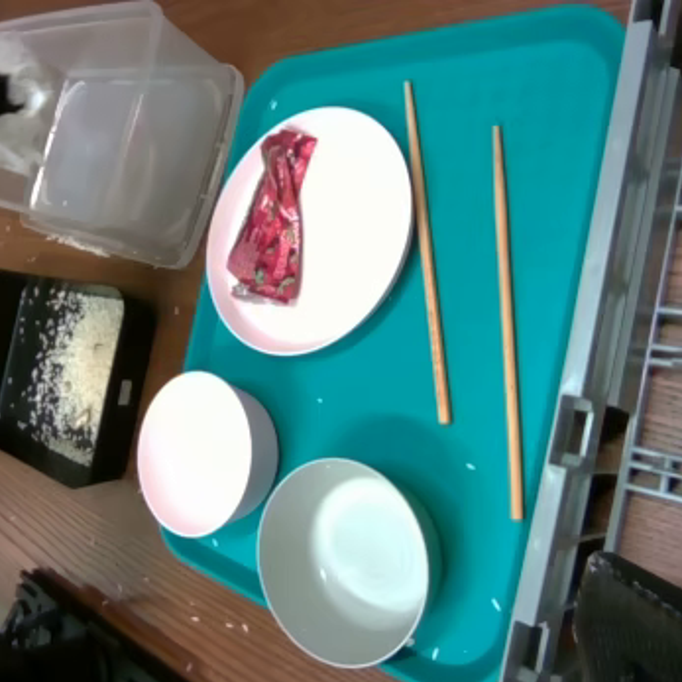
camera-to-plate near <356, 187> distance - 45.6 centimetres.
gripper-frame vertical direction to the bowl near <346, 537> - Down.
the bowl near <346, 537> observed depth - 41.9 centimetres.
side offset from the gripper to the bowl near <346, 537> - Right 4.9 centimetres.
